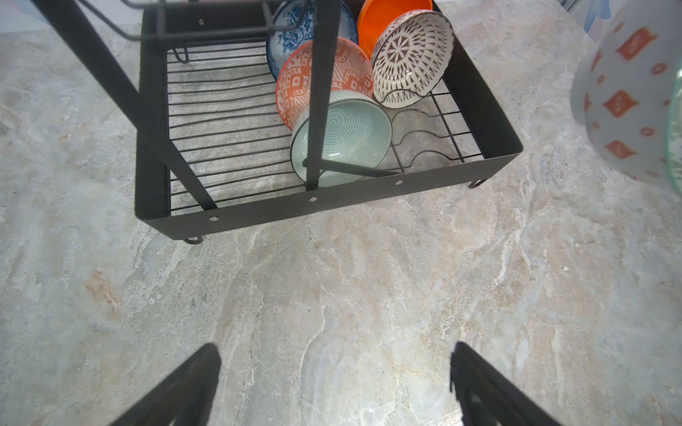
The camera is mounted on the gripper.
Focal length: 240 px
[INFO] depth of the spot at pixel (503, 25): 490 mm
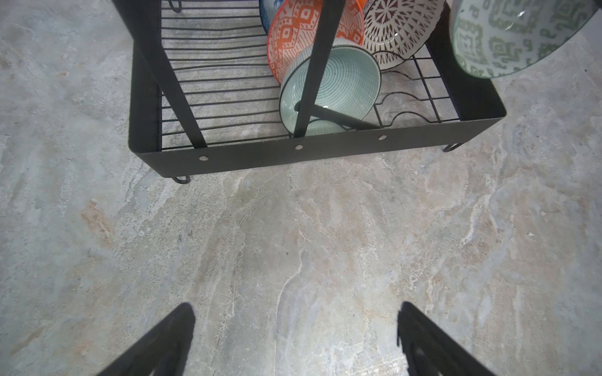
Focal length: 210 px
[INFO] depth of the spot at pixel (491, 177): 308 mm
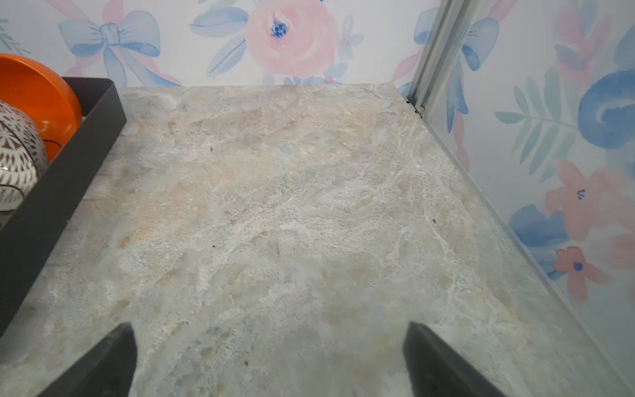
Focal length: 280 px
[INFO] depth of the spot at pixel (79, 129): 231 mm
